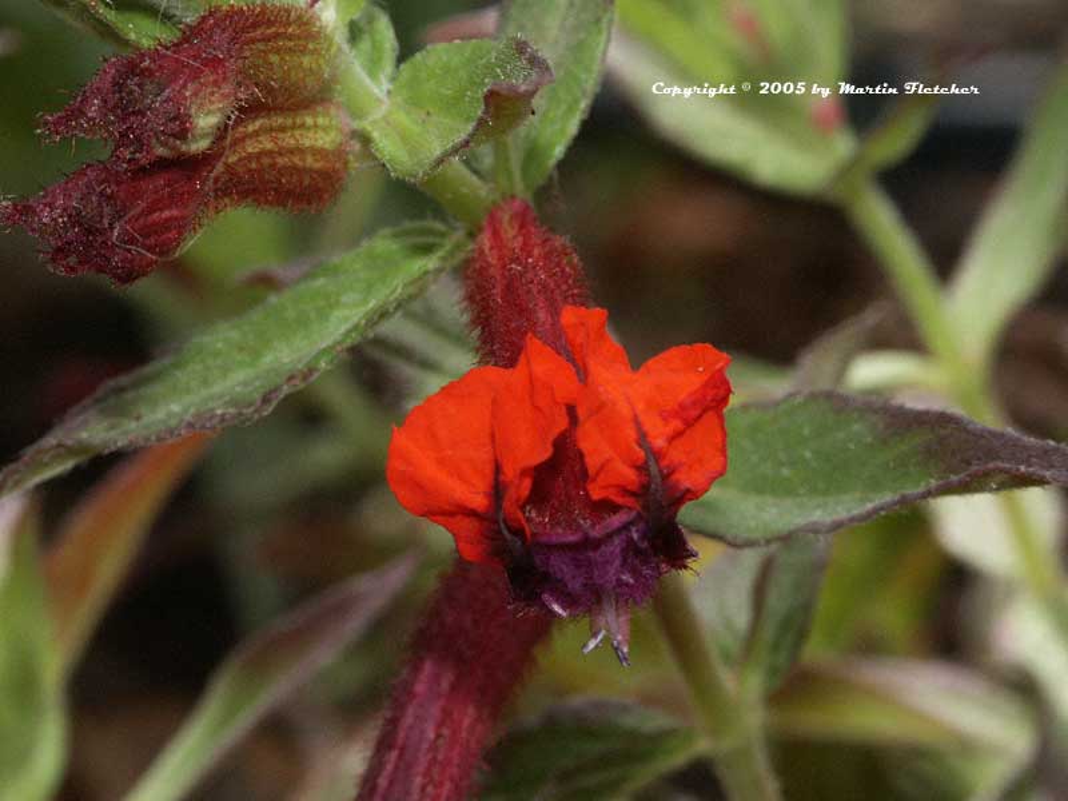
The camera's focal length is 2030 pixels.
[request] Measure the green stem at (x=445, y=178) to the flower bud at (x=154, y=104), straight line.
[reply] Estimated: 0.018 metres.
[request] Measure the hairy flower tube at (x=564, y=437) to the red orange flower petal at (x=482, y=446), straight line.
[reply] Estimated: 0.006 metres.
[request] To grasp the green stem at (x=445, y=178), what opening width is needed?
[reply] About 0.002 metres, judging by the image.
